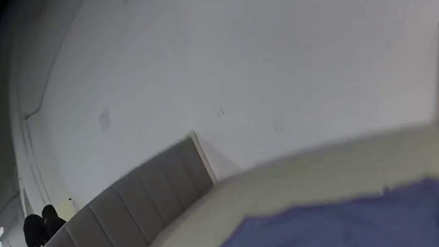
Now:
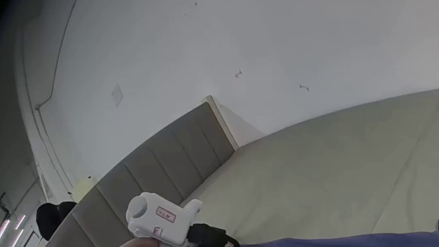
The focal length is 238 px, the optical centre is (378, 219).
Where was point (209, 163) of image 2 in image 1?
[191, 194]
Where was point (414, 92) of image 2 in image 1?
[374, 132]
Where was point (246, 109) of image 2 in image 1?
[226, 145]
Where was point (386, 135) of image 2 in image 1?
[344, 171]
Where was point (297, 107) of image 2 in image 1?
[271, 145]
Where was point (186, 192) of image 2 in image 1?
[168, 219]
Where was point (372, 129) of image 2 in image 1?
[334, 166]
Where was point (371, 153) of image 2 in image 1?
[330, 186]
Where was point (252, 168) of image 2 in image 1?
[231, 198]
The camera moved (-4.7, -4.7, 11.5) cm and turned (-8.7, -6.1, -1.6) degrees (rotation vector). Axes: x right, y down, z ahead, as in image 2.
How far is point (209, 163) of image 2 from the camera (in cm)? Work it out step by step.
Same point in image 1: (191, 194)
Lens distortion: too large to triangulate
Depth ~ 107.0 cm
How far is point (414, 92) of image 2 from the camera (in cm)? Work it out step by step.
Same point in image 1: (374, 132)
Lens distortion: too large to triangulate
Depth ~ 98.5 cm
